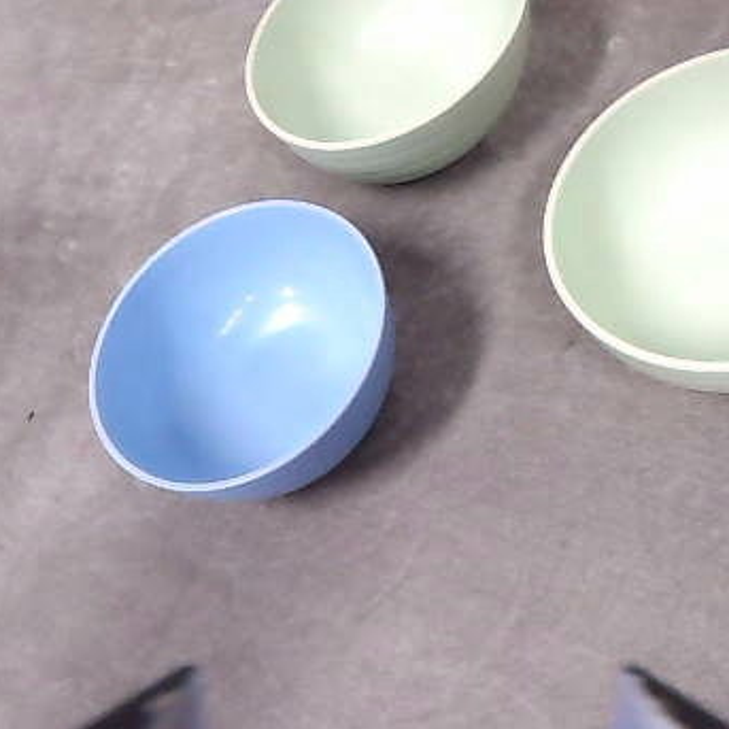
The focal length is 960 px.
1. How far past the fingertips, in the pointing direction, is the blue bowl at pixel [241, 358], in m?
0.333 metres
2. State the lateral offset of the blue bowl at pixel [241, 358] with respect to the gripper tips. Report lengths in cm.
Left by 8.0 centimetres
